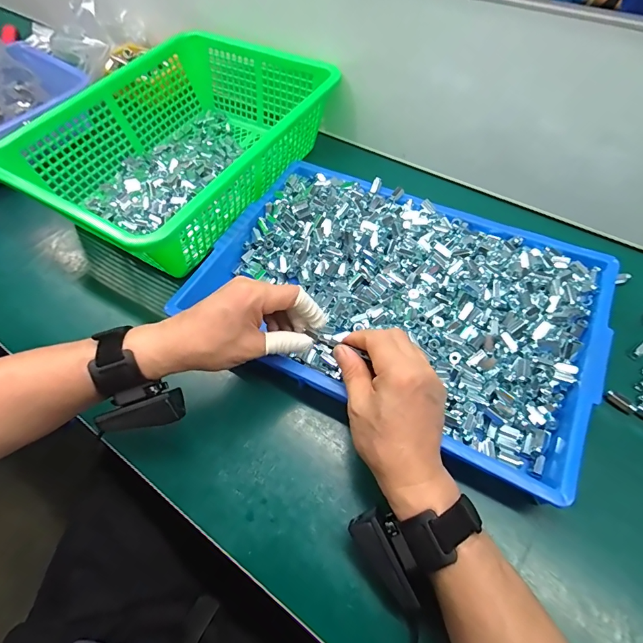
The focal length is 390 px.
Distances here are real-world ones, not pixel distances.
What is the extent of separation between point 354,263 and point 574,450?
293mm

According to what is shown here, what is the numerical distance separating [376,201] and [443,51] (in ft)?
0.69

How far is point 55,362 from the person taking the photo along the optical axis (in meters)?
0.31

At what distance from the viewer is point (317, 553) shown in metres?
0.34

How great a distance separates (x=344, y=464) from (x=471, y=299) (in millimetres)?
219

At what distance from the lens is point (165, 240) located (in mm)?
404

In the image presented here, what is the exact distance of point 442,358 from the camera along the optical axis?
16.19 inches

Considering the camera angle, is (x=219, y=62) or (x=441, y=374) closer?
(x=441, y=374)

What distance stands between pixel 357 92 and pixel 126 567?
699 mm

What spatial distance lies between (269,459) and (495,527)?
0.21 meters

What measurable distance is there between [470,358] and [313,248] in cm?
22.4

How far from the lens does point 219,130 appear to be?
26.31 inches

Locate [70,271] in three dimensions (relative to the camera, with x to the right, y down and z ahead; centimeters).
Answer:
(-34.0, -6.7, 53.3)

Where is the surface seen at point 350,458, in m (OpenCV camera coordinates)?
(0.029, 0.133, 0.383)

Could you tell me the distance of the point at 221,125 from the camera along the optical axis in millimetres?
675

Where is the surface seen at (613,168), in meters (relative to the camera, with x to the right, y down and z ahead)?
(0.343, -0.180, 0.462)

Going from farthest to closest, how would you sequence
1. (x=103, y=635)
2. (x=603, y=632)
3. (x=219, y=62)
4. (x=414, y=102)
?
(x=219, y=62), (x=414, y=102), (x=103, y=635), (x=603, y=632)

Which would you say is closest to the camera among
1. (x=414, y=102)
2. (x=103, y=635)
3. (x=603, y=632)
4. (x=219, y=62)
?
(x=603, y=632)

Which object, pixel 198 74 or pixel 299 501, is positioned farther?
pixel 198 74

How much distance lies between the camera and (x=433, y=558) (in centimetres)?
26.8

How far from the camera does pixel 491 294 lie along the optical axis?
1.400 ft

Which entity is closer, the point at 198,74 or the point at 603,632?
the point at 603,632

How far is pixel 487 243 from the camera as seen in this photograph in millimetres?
461
